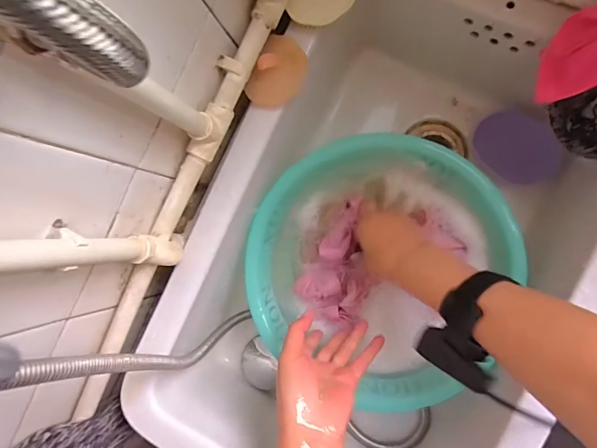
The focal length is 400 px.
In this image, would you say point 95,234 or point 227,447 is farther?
point 227,447

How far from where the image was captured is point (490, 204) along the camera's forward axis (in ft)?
1.516

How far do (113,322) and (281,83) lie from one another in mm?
309

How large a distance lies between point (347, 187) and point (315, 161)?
79 mm

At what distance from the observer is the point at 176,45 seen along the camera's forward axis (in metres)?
0.333

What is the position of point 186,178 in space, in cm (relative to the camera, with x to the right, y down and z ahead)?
(-11.3, -4.6, 40.9)

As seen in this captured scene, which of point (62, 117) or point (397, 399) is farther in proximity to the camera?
point (397, 399)

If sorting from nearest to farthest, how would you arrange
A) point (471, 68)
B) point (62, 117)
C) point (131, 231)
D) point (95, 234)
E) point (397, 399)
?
point (62, 117)
point (95, 234)
point (131, 231)
point (397, 399)
point (471, 68)

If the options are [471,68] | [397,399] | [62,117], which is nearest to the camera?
[62,117]

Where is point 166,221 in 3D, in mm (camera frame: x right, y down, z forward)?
(-136, -3, 414)

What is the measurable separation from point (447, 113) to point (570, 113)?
0.200 m

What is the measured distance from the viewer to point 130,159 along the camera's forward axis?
1.151ft

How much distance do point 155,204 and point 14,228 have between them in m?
0.148

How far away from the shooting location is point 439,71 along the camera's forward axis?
1.802 feet

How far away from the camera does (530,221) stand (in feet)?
1.728

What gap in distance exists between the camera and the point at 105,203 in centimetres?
34.5

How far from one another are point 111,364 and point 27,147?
0.157 m

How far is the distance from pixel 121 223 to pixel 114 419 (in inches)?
9.92

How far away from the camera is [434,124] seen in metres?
0.577

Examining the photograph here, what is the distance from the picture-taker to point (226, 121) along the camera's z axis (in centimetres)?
40.4

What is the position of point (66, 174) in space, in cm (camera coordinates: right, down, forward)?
(-16.7, -3.5, 29.1)

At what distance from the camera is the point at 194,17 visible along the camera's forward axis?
13.37 inches
